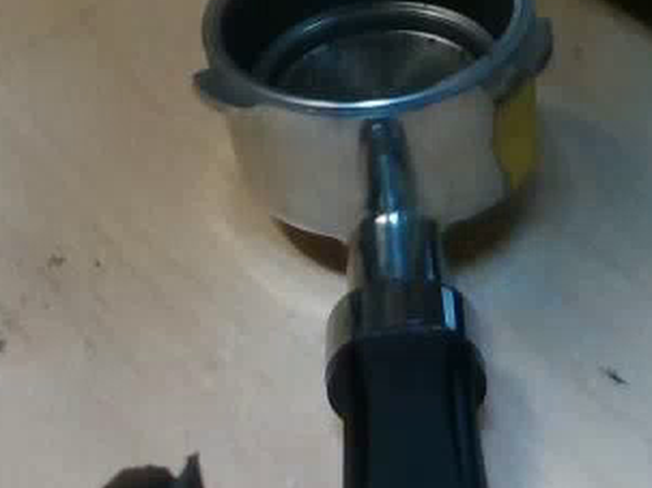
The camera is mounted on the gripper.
(1) i need the depth for the surface at <590, 224>
Tell me briefly.
Solution: 25.3cm or so.
(2) How much deeper does the basket seen at <366, 63> sit in the image than the surface at <459, 390>? Tell me briefly.
Solution: The basket seen at <366, 63> sits 5.9cm further back.
(3) From where this photo was taken, how far away is the surface at <519, 155>? Tell me briefly.
Solution: Somewhere near 23.6cm.
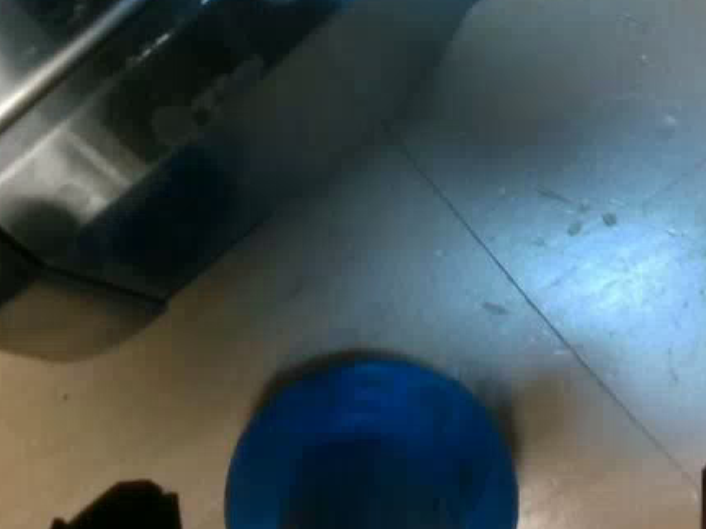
(4) i need the depth for the blue tamper seen at <375, 457>
Tell me briefly.
Solution: 14.5cm or so.
(5) From where this photo was taken, how far away is the surface at <120, 136>? Tell me briefly.
Solution: Somewhere near 12.2cm.
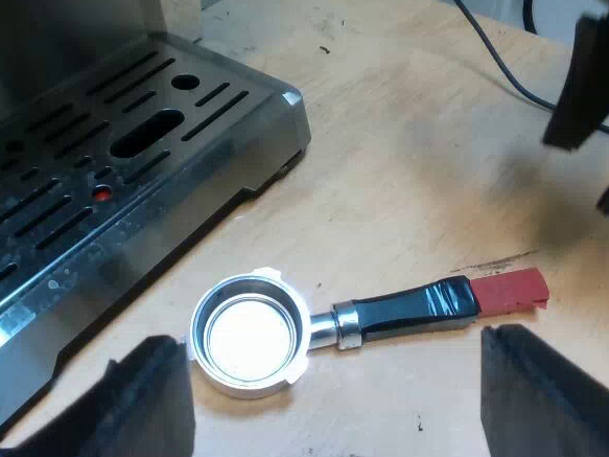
(6) i need the depth for the metal holder seen at <244, 333>
Tell me briefly.
Solution: 34.9cm or so.
(7) From where this photo was taken, how far away is the surface at <75, 367>? Tell me briefly.
Solution: Somewhere near 34.0cm.
